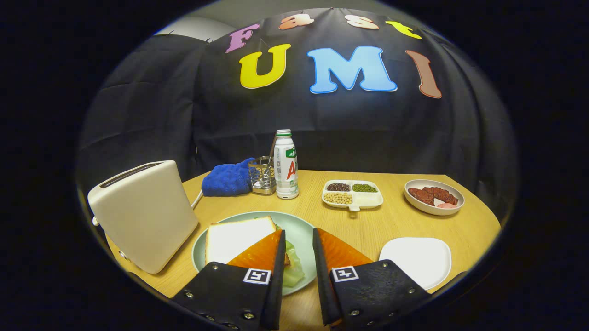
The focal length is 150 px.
depth from camera for the blue cloth located at (228, 179)
Measure in m. Just the number.
Answer: 0.427
depth from camera for the pale green plate located at (199, 251)
Measure in m. Just the number.
Answer: 0.158
depth from camera for the white bottle located at (286, 166)
Measure in m. Just the number.
Answer: 0.380
